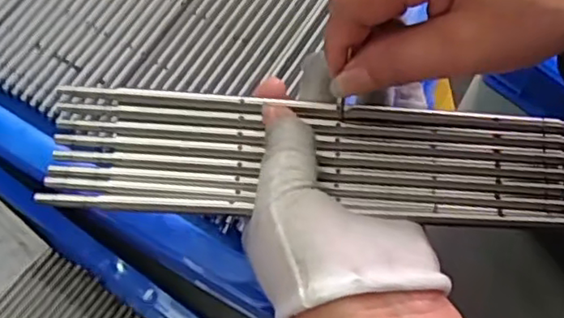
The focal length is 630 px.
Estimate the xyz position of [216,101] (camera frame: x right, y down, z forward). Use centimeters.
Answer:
(-3.2, -2.8, 31.5)

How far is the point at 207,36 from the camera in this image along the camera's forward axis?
462mm

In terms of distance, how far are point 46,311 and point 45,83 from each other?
269mm

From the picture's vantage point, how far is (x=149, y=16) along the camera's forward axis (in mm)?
463

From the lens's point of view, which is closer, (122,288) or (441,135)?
(441,135)

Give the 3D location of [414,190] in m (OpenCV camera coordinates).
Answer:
(0.065, 0.015, 0.306)

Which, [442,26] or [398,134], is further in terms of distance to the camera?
[398,134]

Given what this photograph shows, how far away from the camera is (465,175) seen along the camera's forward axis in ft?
1.008

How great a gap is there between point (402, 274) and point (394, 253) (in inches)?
0.45

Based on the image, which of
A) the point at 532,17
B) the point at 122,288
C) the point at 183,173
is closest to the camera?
the point at 532,17

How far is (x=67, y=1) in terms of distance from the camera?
47.3 centimetres

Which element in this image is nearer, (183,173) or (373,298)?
(373,298)

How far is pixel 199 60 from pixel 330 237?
241 mm

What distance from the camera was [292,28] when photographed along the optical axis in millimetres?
456

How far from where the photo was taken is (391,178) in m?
0.308

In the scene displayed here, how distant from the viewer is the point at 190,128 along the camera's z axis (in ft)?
1.032

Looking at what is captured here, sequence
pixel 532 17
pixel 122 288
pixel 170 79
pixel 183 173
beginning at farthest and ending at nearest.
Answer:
1. pixel 122 288
2. pixel 170 79
3. pixel 183 173
4. pixel 532 17

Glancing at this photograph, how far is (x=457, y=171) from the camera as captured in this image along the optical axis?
30.8 cm

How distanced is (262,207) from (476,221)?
4.12 inches

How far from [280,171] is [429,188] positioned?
80mm

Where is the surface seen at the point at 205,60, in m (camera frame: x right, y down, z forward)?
(-0.054, -0.070, 0.456)

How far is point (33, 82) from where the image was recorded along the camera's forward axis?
1.465 ft

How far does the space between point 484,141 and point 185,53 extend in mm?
234
